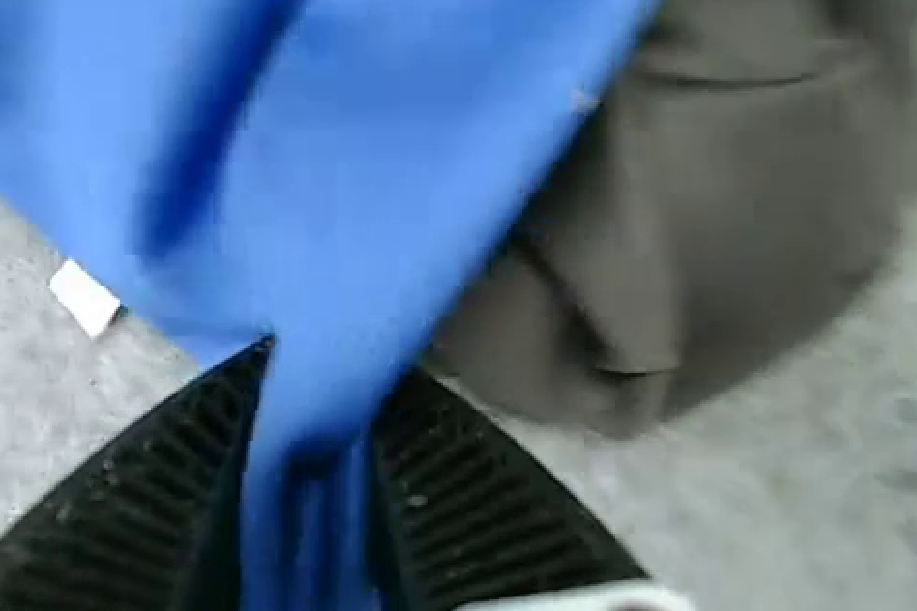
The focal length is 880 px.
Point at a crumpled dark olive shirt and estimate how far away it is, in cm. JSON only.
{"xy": [718, 203], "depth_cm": 14.3}
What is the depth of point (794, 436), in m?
0.16
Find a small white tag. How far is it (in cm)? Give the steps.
Location: (84, 296)
Edges: (56, 270), (111, 325)
Size in the image = sqrt((111 - 56)^2 + (325 - 270)^2) = 78 px
True size ≈ 1.4 cm
Depth = focal length * true size / size in the image = 880 * 1.4 / 78 = 15.8 cm
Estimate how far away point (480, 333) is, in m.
0.15
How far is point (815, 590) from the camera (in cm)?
17.0
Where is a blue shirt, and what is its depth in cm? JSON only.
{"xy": [271, 12], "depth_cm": 13.4}
